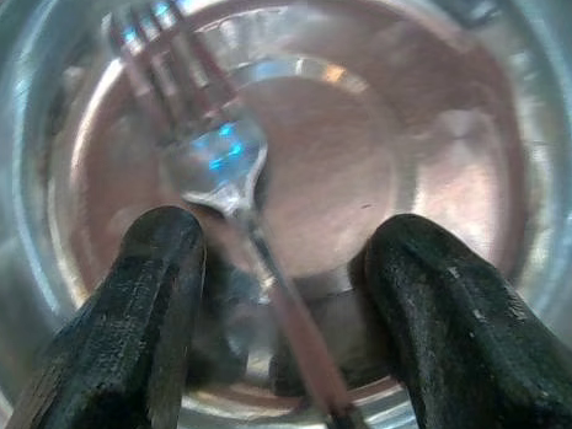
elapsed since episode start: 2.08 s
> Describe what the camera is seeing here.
A metal fork lies diagonally across a shiny, round metal container, with its tines toward the upper left. Two dark gripper fingers reach in from the bottom, one on either side of the handle.
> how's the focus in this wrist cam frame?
Soft, a bit blurry overall
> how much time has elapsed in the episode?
2.08 s
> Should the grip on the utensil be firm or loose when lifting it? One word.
Firm
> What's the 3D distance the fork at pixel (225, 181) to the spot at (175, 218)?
21 mm.
